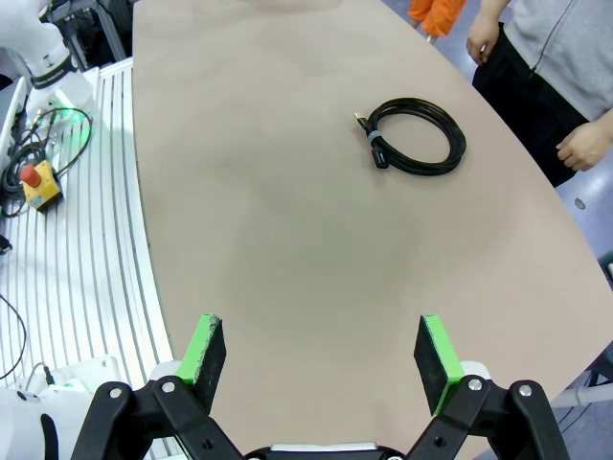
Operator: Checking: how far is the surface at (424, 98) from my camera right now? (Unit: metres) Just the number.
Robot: 0.535
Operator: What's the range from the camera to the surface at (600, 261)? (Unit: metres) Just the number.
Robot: 1.290
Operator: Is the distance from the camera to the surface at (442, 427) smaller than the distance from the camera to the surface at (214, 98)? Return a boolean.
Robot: True
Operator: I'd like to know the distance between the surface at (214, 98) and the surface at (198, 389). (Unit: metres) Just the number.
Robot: 0.523
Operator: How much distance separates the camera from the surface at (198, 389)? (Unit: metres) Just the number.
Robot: 0.103
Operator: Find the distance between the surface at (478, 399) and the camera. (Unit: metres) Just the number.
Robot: 0.088
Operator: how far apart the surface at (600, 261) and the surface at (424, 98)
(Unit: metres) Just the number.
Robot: 1.521
